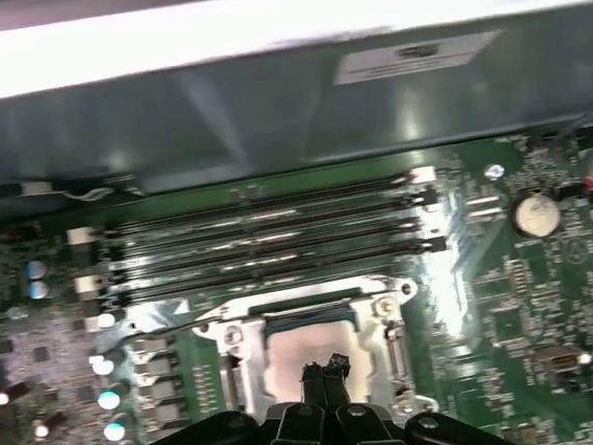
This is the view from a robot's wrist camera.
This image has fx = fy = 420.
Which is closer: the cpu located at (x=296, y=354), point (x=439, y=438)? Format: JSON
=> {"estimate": "point (x=439, y=438)"}
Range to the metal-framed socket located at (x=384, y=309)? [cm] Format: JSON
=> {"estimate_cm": 18.8}
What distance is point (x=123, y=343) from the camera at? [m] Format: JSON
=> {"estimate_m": 0.189}
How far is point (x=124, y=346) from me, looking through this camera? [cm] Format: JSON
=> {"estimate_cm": 18.9}
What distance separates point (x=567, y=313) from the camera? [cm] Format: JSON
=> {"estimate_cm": 19.6}
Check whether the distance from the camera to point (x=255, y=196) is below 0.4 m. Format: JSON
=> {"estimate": true}
